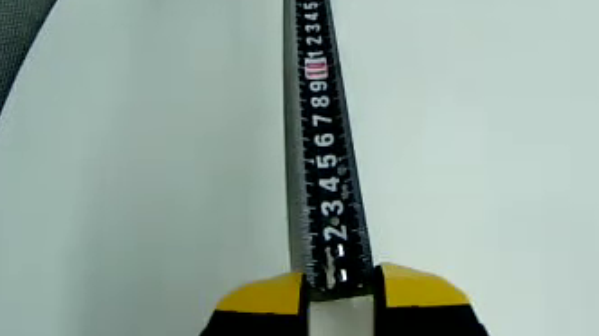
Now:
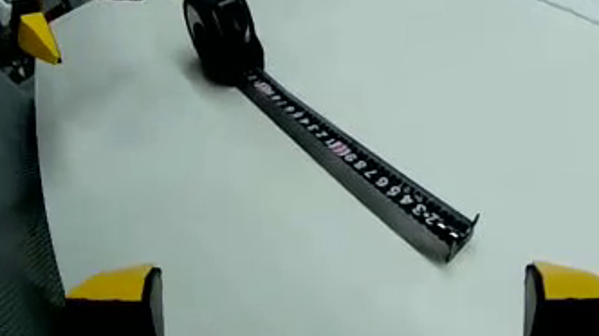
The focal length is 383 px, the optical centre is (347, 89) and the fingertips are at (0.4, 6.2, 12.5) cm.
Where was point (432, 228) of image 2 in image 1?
[322, 243]
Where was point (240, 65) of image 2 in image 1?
out of view
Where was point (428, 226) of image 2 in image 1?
[319, 239]
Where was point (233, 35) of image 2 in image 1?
out of view
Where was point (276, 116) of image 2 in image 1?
out of view
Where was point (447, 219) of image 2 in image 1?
[352, 247]
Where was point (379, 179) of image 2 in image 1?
[324, 134]
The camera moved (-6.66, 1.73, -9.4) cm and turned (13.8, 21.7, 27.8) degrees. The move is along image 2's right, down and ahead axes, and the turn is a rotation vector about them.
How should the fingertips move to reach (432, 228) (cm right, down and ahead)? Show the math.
Match in image 1: (322, 243)
Lens distortion: small
Without the rotation = (322, 243) rotated by (-13.8, -21.7, -27.8) degrees = (277, 408)
Parallax in y = 408 − 228 = 180 px
Pixels from centre = 408 − 89 = 319 px
Depth = (focal length × move down − pixels from centre × move ahead) / parallax = (383 × 1.73 − 319 × (-9.4)) / 180 = (662.59 − (-2998.6)) / 180 = 3661.19 / 180 = 20.3 cm
Right of the camera ≈ 4.8 cm
Down from the camera ≈ 7.8 cm
From the fingertips = (right, down, depth) − fingertips = (4.8, 7.8, 20.3) − (0.4, 6.2, 12.5) = (4.4, 1.6, 7.8) cm
Between the fingers? no
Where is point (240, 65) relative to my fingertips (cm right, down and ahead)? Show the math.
Match in image 1: out of view, so can't triangulate
Estimated depth ≈ 32.9 cm
Right of the camera ≈ -9.4 cm
Down from the camera ≈ -2.1 cm
From the fingertips = (right, down, depth) − fingertips = (-9.4, -2.1, 32.9) − (0.4, 6.2, 12.5) = (-9.8, -8.3, 20.4) cm
Between the fingers? no
